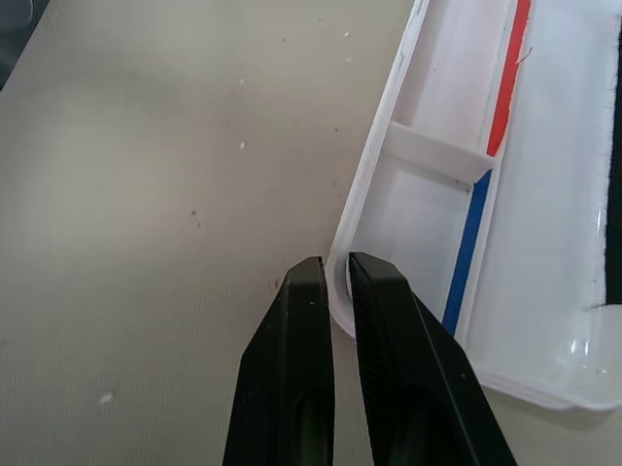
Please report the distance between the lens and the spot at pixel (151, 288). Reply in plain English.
The spot at pixel (151, 288) sits 11.1 centimeters from the camera.
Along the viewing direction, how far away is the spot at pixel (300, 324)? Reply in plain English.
The distance between the camera and the spot at pixel (300, 324) comes out to 6.7 centimeters.
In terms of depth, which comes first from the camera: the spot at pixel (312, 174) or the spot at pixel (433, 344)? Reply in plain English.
Looking at the spot at pixel (312, 174) and the spot at pixel (433, 344), the camera sits closer to the spot at pixel (433, 344).
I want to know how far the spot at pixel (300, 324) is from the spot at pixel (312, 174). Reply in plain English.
The spot at pixel (300, 324) and the spot at pixel (312, 174) sit about 7.1 centimeters from each other.
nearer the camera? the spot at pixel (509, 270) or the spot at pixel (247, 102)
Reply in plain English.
Checking the spot at pixel (509, 270) against the spot at pixel (247, 102), the one with less depth is the spot at pixel (509, 270).
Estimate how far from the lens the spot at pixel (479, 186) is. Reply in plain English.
Looking through the camera, the spot at pixel (479, 186) is about 12.4 centimeters away.
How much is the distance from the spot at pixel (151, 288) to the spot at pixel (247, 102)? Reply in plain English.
distance from the spot at pixel (151, 288) to the spot at pixel (247, 102) is roughly 7.1 centimeters
